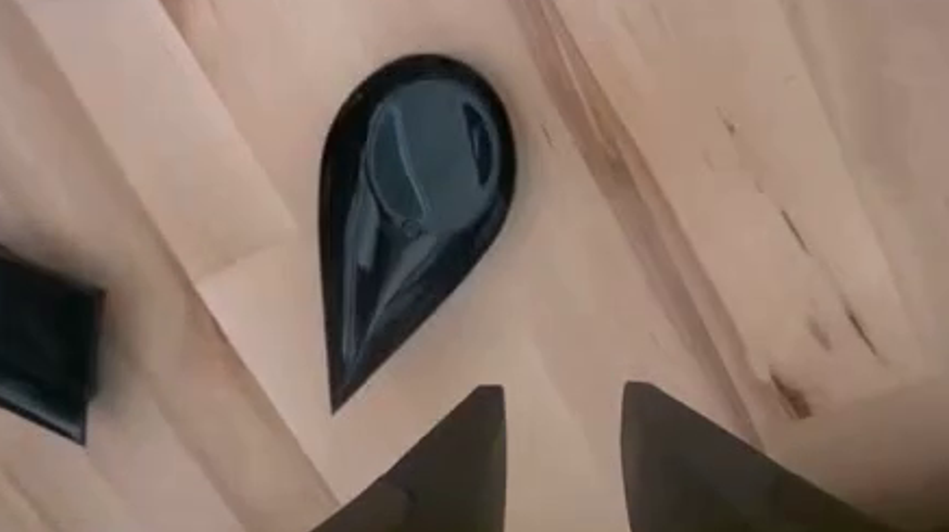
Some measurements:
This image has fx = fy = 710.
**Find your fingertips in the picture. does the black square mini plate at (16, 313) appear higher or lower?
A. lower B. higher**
B

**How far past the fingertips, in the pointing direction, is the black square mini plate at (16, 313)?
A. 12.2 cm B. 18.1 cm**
A

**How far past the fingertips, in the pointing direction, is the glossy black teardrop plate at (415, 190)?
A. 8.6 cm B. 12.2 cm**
A

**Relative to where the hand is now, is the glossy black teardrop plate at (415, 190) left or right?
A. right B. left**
B

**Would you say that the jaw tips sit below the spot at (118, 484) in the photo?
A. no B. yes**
A

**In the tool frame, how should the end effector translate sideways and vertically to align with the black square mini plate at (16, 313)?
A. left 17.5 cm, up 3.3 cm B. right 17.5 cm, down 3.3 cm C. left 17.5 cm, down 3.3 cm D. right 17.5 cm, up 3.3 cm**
C

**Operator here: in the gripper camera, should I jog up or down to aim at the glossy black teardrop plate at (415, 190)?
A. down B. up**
B

